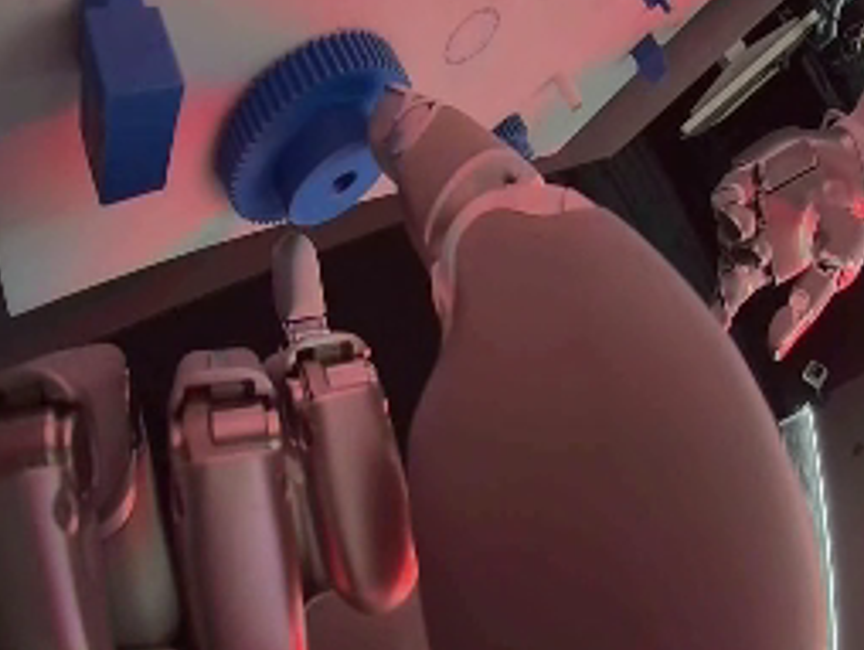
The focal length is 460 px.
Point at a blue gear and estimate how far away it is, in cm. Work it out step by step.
Pixel: (294, 151)
Edges: (254, 219), (376, 35)
Size in the image = √((376 - 254)² + (219 - 35)²) = 221 px
Actual size ≈ 5.6 cm
Depth = focal length · actual size / size in the image = 460 · 5.6 / 221 = 11.7 cm
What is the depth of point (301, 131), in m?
0.116
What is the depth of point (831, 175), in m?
0.243
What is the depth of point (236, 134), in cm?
11.0
